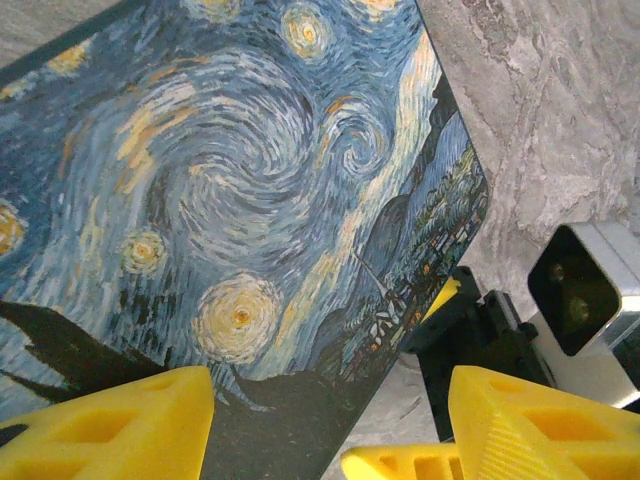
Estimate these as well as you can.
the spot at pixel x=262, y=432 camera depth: 11 cm.
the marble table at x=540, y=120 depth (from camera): 35 cm.
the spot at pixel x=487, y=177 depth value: 31 cm.
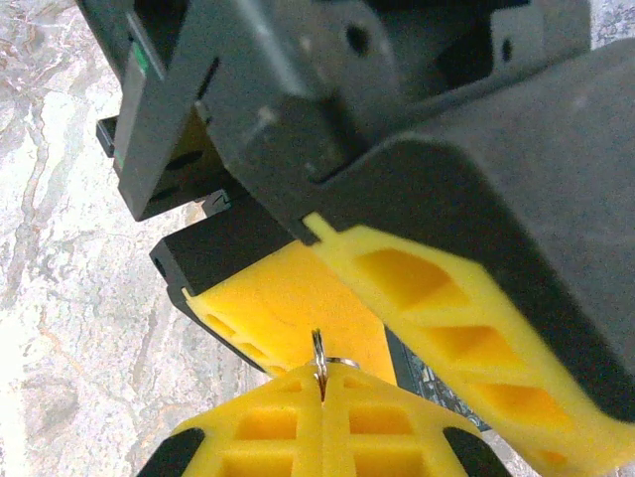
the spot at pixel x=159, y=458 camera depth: 6 cm.
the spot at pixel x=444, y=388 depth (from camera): 18 cm.
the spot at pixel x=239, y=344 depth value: 10 cm.
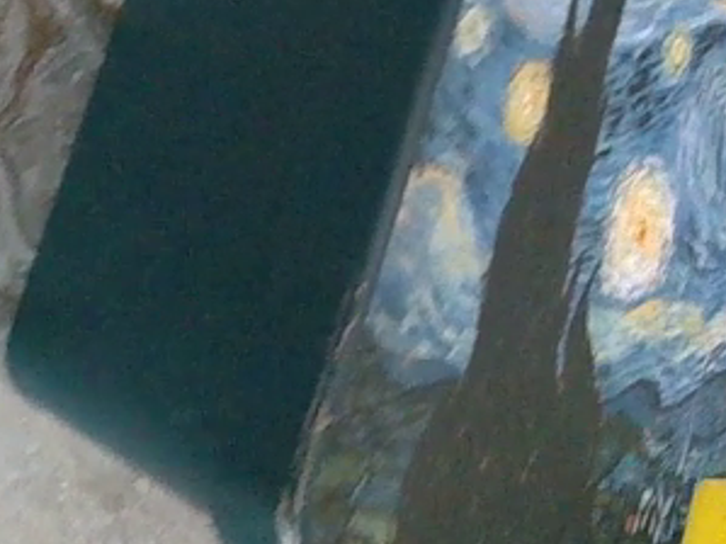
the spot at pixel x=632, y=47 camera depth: 14 cm.
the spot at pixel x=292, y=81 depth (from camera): 13 cm.
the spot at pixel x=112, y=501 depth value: 18 cm.
